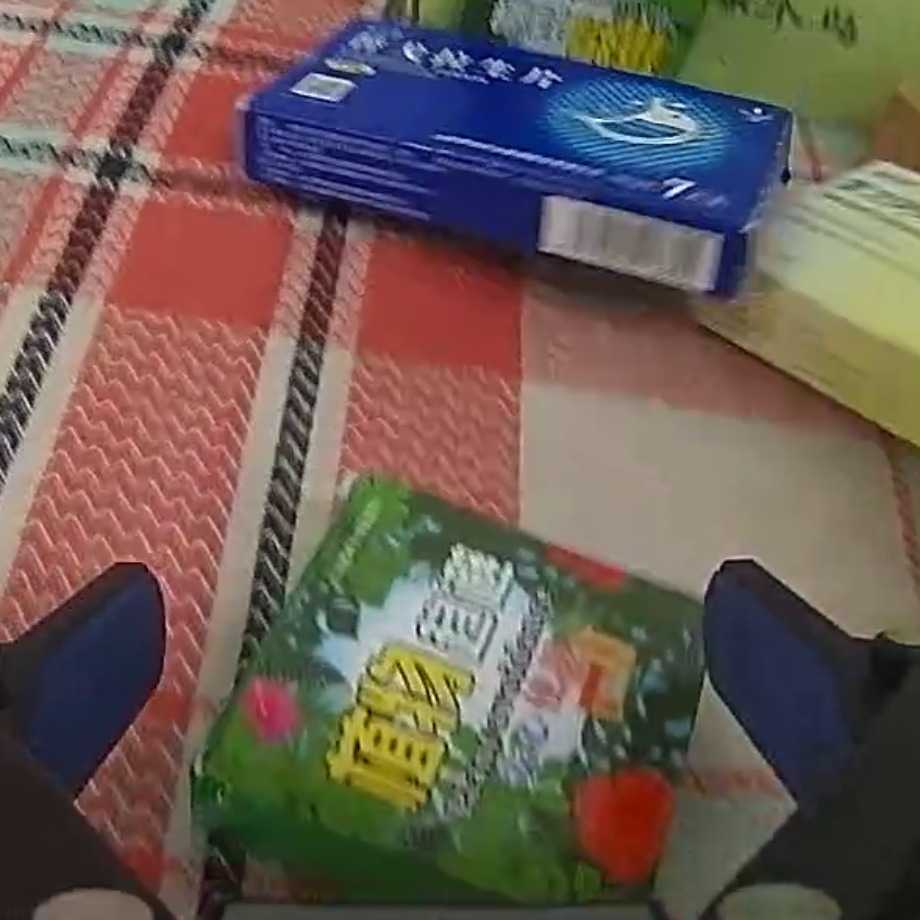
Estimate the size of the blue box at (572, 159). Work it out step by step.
True size ≈ 10.7 cm
Edges: (267, 86), (762, 205)
Apparent size = √((762 - 267)² + (205 - 86)²) = 509 px
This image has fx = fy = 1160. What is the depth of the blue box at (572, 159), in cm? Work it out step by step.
Distance = focal length · true size / apparent size = 1160 · 10.7 / 509 = 24.4 cm
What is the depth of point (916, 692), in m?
0.087
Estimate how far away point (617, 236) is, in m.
0.229
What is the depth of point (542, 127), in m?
0.241
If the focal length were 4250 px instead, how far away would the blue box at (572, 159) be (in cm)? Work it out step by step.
Distance = focal length · true size / apparent size = 4250 · 10.7 / 509 = 89.3 cm
